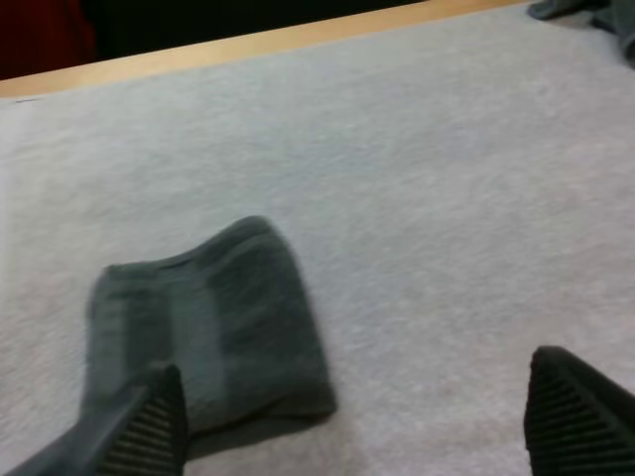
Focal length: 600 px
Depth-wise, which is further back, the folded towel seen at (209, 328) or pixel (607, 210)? My answer is pixel (607, 210).
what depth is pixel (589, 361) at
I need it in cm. It's 35.6 cm away.
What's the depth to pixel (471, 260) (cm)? 41.8 cm or so.
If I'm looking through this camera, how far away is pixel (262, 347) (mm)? Looks like 333 mm.
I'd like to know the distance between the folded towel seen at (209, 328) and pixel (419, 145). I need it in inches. I'd say 10.3 in.
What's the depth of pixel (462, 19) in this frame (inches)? Depth: 26.7 in.
